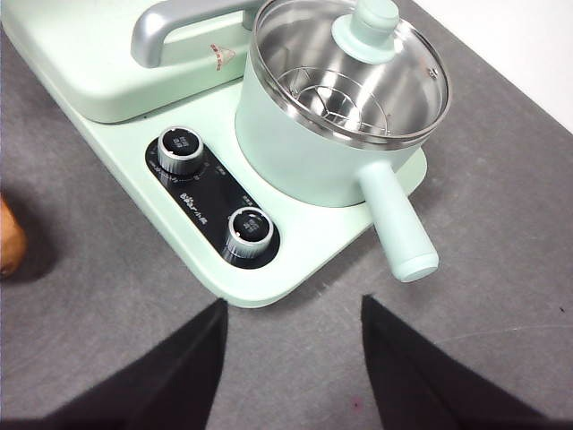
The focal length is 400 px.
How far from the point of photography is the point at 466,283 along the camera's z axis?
1.346 feet

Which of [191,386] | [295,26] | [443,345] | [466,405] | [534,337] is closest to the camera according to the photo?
[466,405]

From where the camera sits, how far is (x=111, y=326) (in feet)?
0.987

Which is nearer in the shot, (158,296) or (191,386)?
(191,386)

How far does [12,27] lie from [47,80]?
53mm

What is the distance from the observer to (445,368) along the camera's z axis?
0.264 ft

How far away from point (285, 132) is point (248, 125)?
4.8cm

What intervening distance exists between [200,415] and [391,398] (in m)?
0.046

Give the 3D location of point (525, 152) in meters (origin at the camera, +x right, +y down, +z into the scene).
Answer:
(0.311, -0.082, 0.546)

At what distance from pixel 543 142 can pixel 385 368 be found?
1.938 ft

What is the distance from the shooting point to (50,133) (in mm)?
365

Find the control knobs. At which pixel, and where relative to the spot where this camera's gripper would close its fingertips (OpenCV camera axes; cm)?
(251, 227), offset (-3.2, -1.9, 16.7)

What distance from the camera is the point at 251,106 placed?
307 mm

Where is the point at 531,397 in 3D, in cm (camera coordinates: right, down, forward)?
(21.5, 16.7, 36.6)

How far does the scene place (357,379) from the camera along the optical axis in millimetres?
332

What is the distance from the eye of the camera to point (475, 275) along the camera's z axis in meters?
0.418

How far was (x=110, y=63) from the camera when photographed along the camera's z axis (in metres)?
0.307

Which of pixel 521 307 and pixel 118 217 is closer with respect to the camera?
pixel 118 217
